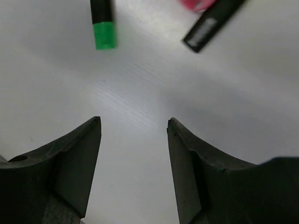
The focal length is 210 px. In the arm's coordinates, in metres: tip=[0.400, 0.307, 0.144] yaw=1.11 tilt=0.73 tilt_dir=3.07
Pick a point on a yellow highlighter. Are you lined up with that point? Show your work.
Yellow highlighter: pixel (224, 9)
Spot straight below the gripper: (169, 91)
Offset right in the picture ≈ 0.058 m
Offset up in the picture ≈ 0.092 m
Picture right, in the arm's axes = (cos(yaw), sin(yaw)) = (cos(1.11), sin(1.11)) = (0.445, 0.896)
Picture up, in the arm's axes = (-sin(yaw), cos(yaw)) = (-0.896, 0.445)
Move = offset right * picture right + offset up * picture up = 0.058 * (0.445, 0.896) + 0.092 * (-0.896, 0.445) = (-0.057, 0.093) m
New position = tip + move = (0.400, 0.307) + (-0.057, 0.093) = (0.343, 0.400) m
Distance to move = sqrt((-0.057)^2 + 0.093^2) = 0.109 m
Lined up (within 0.02 m)? 0.109 >= 0.02, so no
